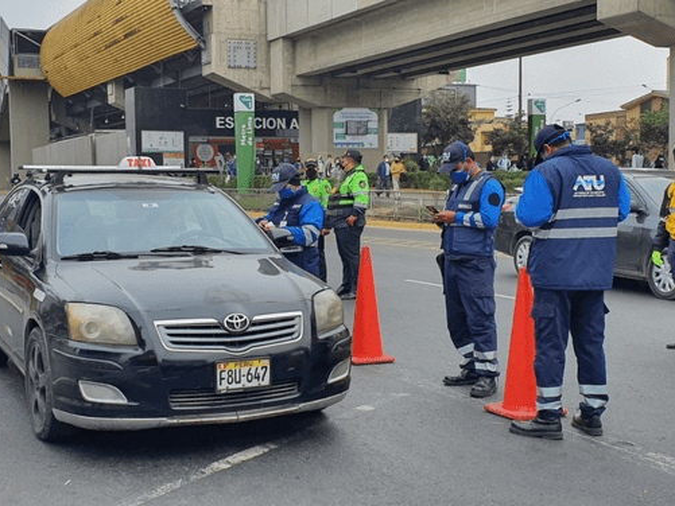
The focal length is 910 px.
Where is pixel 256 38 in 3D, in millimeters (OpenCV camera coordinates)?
(-3545, -9422, 39660)

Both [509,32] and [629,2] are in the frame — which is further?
[509,32]

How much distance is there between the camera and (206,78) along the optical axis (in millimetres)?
44481

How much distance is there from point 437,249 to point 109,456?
14.2 meters

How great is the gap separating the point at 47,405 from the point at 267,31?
36108mm

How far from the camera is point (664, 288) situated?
11118 mm

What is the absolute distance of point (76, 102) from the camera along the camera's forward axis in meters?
72.9

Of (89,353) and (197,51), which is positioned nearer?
(89,353)

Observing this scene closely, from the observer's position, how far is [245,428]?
5.55m

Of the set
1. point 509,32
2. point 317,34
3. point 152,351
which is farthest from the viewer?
point 317,34

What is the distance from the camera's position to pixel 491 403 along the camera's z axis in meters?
6.31

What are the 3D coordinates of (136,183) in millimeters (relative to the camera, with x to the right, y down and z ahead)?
(-1452, -502, 6517)

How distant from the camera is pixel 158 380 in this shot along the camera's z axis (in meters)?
4.71

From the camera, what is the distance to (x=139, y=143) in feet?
145

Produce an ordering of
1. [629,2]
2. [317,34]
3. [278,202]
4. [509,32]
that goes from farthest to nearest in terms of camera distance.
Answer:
[317,34] → [509,32] → [629,2] → [278,202]

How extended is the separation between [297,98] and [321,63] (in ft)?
11.2

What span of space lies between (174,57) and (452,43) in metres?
19.7

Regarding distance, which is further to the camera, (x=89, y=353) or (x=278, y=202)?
(x=278, y=202)

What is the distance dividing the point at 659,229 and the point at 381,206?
64.3 ft

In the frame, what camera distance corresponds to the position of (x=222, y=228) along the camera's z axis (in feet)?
20.9

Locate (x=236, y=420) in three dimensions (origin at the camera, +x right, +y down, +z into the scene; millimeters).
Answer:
(-543, 902, 4861)

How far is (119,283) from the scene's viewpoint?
16.8 ft

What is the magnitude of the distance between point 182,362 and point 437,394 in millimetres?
2431
